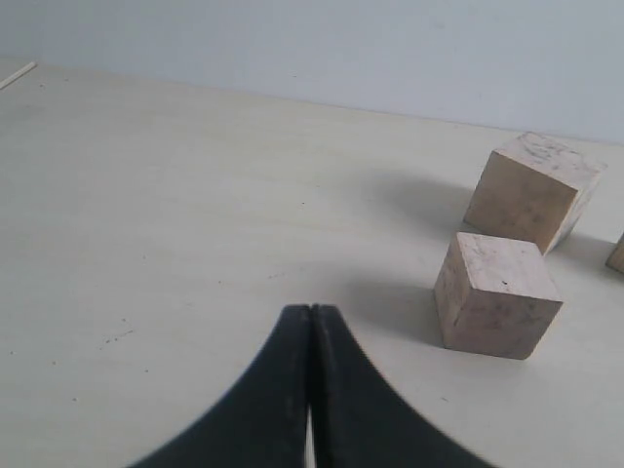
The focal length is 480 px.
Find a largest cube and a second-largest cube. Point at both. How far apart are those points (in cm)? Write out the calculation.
Largest cube: at (534, 190), depth ≈ 40.6 cm
Second-largest cube: at (495, 294), depth ≈ 30.0 cm
Difference in the image plane ≈ 10.1 cm
Depth difference = 40.6 − 30.0 = 10.6 cm
Straight-line distance = √(difference in the image plane² + depth difference²) = √(10.1² + 10.6²) = 14.6 cm
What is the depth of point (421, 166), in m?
0.554
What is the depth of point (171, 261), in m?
0.382
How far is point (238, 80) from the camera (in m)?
0.662
